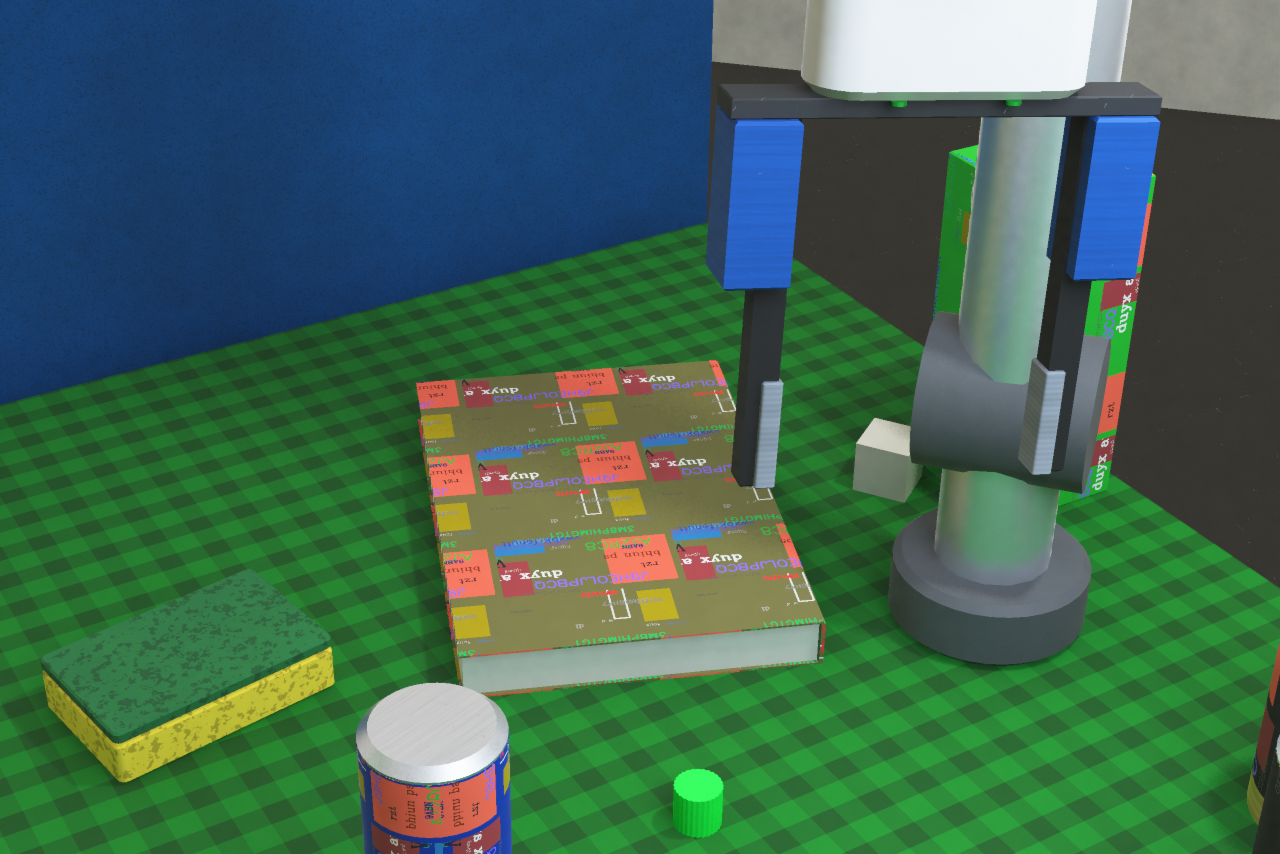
Between the sponge at pixel (187, 673) and the point at (1191, 560), the distance is 49.8 cm.
From where the picture was taken, the point at (1191, 560) is about 103.7 cm away.
Ranking the block at pixel (885, 461) and the sponge at pixel (187, 673) by depth, the farther comes out as the block.
From where the picture was taken, the book at pixel (606, 532) is about 100.8 cm away.
In this image, the depth of the point at (224, 745) is roughly 90.6 cm.
Of the two, the point at (558, 459) and the point at (1094, 389), the farther is the point at (558, 459).
distance from the point at (509, 798) to the block at pixel (885, 461) is roughly 40.2 cm
By my estimate, the cap at pixel (697, 803) is 85.0 cm from the camera.
